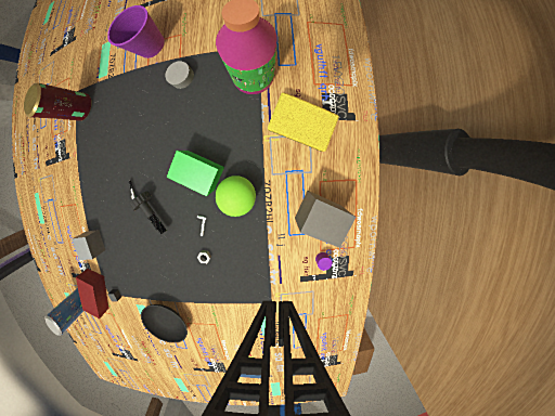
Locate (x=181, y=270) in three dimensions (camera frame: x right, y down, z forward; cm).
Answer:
(-17.1, 11.1, 36.9)

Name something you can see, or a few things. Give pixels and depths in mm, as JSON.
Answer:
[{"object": "bottle", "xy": [247, 47], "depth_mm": 168}, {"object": "nut", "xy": [202, 259], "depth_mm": 359}, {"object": "ball", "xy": [235, 196], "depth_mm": 285}, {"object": "bolt", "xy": [147, 210], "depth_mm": 316}, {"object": "cylinder", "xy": [323, 261], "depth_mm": 353}, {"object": "sponge", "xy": [302, 121], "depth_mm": 296}]

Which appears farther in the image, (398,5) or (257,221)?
(398,5)

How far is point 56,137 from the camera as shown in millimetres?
296

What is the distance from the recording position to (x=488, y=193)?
0.296 meters

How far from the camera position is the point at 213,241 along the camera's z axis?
35.8 cm

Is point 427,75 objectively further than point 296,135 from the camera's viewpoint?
Yes

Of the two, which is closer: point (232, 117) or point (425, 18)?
point (232, 117)

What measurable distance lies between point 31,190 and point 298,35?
2.210 feet

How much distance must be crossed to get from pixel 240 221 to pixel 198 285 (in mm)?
148

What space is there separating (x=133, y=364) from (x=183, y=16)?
83.0 centimetres

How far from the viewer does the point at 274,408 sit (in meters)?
1.411

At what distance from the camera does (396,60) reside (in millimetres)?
523

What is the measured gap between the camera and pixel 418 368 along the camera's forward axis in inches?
18.50

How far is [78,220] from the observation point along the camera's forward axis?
0.341m

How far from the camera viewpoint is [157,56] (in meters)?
0.281

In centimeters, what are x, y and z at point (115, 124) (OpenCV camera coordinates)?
(-27.9, -14.5, 30.2)

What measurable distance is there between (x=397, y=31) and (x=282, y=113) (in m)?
0.559
